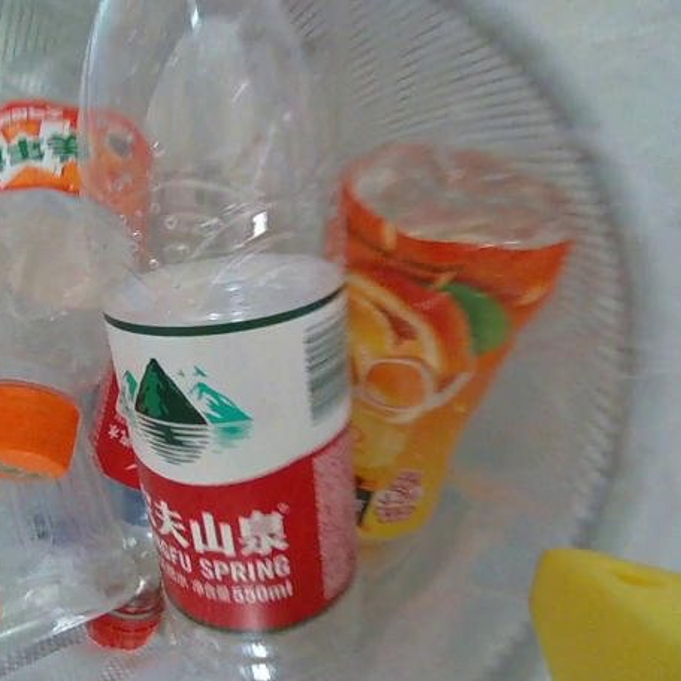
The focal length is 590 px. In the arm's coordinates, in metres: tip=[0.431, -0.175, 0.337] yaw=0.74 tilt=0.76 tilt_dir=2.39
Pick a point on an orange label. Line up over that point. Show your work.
Orange label: at (29, 142)
Spot straight below the gripper: (278, 567)
Error right in the picture: about -0.070 m
Error up in the picture: about 0.118 m
Picture right, in the arm's axes = (cos(yaw), sin(yaw)) = (cos(0.74), sin(0.74)) = (0.738, 0.674)
Picture up, in the arm's axes = (-sin(yaw), cos(yaw)) = (-0.674, 0.738)
Move = error right * picture right + error up * picture up = -0.070 * (0.738, 0.674) + 0.118 * (-0.674, 0.738) = (-0.131, 0.040) m
Target = tip + move = (0.431, -0.175) + (-0.131, 0.040) = (0.300, -0.135) m
Length of the move = sqrt((-0.131)^2 + 0.040^2) = 0.137 m
Already lined up (within 0.02 m)? 0.137 >= 0.02, so no
